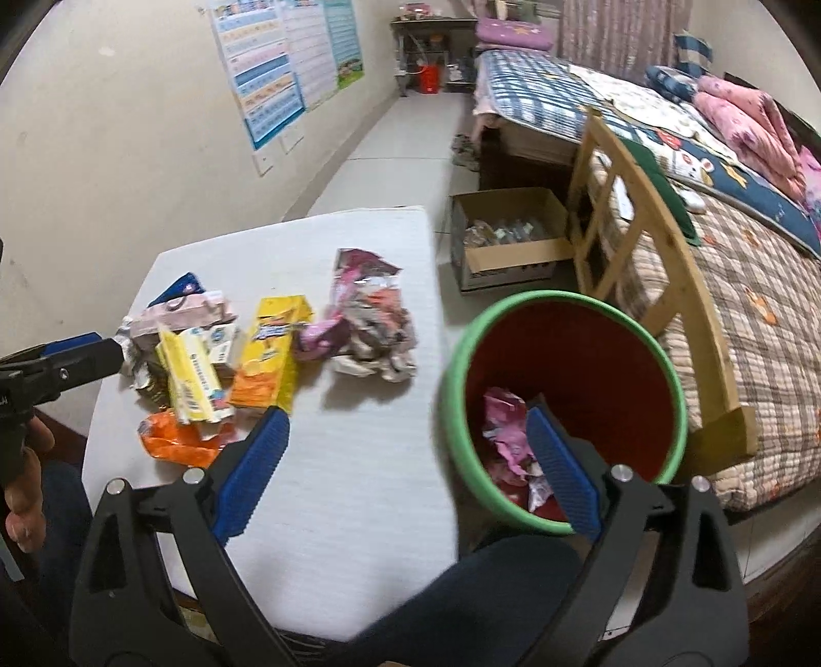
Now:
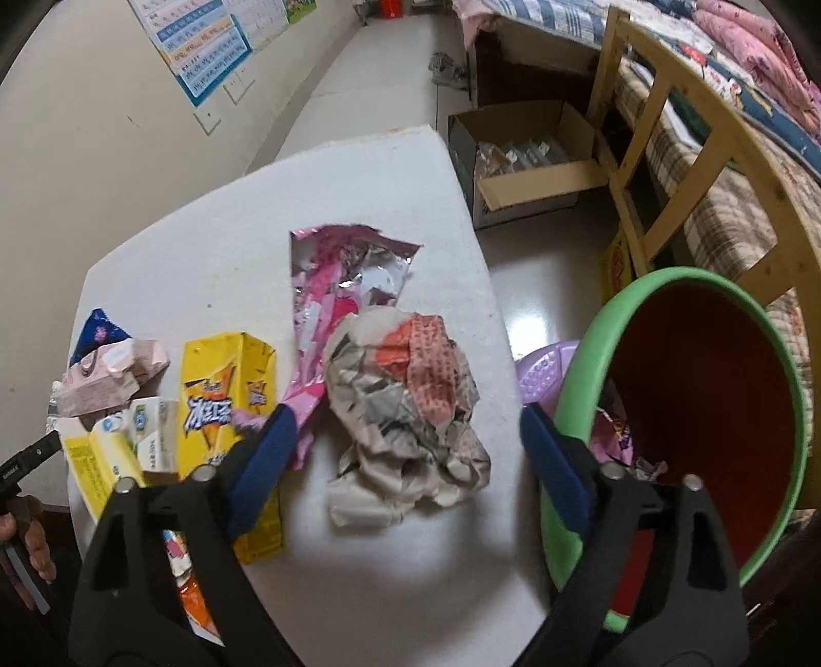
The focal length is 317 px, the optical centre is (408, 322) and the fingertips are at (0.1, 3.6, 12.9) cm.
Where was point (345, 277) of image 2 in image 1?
[359, 278]
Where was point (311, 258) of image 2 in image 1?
[347, 263]
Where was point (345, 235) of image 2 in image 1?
[363, 256]
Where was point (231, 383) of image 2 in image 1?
[290, 317]
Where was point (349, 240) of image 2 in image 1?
[365, 260]
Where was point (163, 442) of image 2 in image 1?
[232, 347]
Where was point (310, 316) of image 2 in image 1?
[340, 291]
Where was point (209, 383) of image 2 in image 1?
[275, 317]
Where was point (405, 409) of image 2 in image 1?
[376, 317]
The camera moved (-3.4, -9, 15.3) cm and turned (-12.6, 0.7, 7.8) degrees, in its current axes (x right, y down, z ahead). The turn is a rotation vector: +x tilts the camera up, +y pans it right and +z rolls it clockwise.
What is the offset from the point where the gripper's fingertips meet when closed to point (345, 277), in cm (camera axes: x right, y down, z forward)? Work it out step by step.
Same point in image 1: (359, 278)
Lens distortion: small
Corrected for the turn = (359, 278) rotated by (12.6, -0.7, -7.8) degrees = (341, 211)
Parallax in y = 211 − 277 = -66 px
Pixels from centre = 211 − 322 = -111 px
Depth = (focal length × move down − pixels from centre × move ahead) ÷ parallax = (317 × (-9) − (-111) × 15.3) ÷ (-66) = (-2853 − (-1698.3)) ÷ (-66) = -1154.7 ÷ (-66) = 17.5 cm
Right of the camera = (x − centre x) × depth ÷ focal length = (345 − 408) × 17.5 ÷ 317 = -3.5 cm
Down from the camera = (y − centre y) × depth ÷ focal length = (277 − 322) × 17.5 ÷ 317 = -2.5 cm
From the fingertips = (right, down, depth) − fingertips = (-3.5, -2.5, 17.5) − (0.1, 3.6, 12.9) = (-3.6, -6.1, 4.6) cm
If I closed now, would that point be between the fingertips? no
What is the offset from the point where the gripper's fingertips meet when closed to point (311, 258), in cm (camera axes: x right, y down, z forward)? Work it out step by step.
Same point in image 1: (347, 263)
Lens distortion: small
Corrected for the turn = (347, 263) rotated by (12.6, -0.7, -7.8) degrees = (326, 197)
Parallax in y = 197 − 258 = -61 px
Pixels from centre = 197 − 322 = -125 px
Depth = (focal length × move down − pixels from centre × move ahead) ÷ parallax = (317 × (-9) − (-125) × 15.3) ÷ (-61) = (-2853 − (-1912.5)) ÷ (-61) = -940.5 ÷ (-61) = 15.4 cm
Right of the camera ≈ -5.0 cm
Down from the camera ≈ -3.3 cm
From the fingertips = (right, down, depth) − fingertips = (-5.0, -3.3, 15.4) − (0.1, 3.6, 12.9) = (-5.1, -6.9, 2.5) cm
If I closed now, would that point be between the fingertips? no
